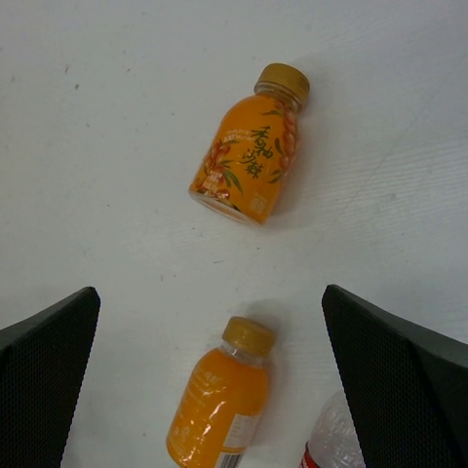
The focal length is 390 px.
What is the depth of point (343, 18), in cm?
29.8
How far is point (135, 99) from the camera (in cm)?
38.5
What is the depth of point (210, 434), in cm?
28.2
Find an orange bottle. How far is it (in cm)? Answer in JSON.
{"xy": [224, 397], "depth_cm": 28.4}
